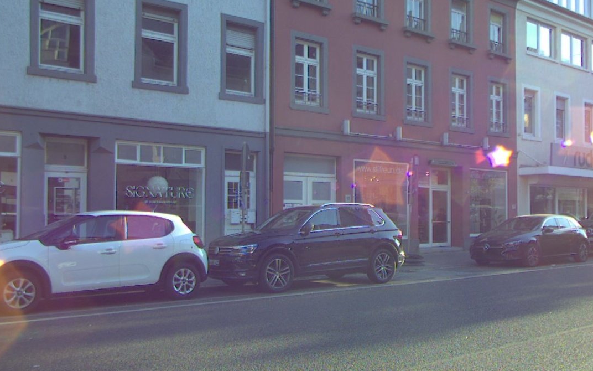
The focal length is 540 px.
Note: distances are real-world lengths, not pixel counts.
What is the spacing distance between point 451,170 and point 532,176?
4253 mm

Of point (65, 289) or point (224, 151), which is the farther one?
point (224, 151)

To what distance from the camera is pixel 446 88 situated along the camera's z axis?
790 inches

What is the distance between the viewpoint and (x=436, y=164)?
20.4 meters

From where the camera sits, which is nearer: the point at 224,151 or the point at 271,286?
the point at 271,286

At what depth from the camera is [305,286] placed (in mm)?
10445

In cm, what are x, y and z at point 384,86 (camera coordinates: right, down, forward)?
(291, -317, 1827)

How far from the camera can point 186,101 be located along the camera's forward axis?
14.0 metres

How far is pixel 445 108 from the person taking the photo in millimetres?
19997

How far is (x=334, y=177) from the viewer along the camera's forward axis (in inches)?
676

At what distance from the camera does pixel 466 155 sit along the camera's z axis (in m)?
20.7

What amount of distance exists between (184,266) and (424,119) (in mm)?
12461

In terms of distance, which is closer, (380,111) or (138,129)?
(138,129)

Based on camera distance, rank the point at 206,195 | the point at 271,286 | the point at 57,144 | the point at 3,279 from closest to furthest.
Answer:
the point at 3,279 → the point at 271,286 → the point at 57,144 → the point at 206,195

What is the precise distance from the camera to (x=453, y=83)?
20611 millimetres

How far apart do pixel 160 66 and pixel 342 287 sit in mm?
8757

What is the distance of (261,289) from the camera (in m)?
9.98

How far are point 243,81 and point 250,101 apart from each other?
1352 millimetres

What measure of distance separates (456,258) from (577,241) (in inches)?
156

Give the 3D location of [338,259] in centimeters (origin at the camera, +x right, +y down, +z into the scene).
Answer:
(84, 144, 1096)

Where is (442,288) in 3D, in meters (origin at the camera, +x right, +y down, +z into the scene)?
(2.67, 1.81, 9.97)

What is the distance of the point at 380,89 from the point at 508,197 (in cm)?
788

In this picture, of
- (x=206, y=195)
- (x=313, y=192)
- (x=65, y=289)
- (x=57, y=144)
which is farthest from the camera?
(x=313, y=192)
